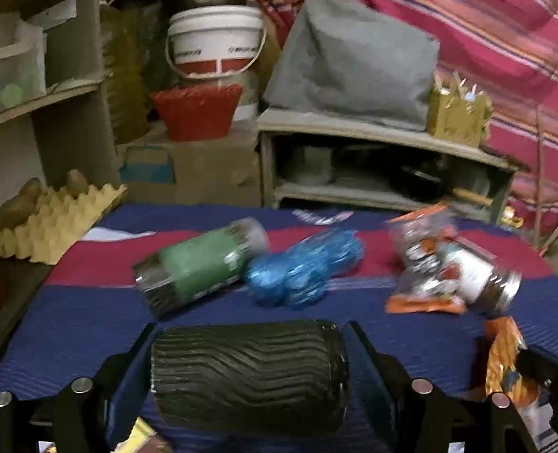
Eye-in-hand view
In this picture, how far from the camera is the spot at pixel (x=476, y=103)?
Answer: 658 mm
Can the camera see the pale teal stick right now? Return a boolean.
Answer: False
Camera distance of the black ribbed cup at (x=250, y=382)?
Answer: 86 mm
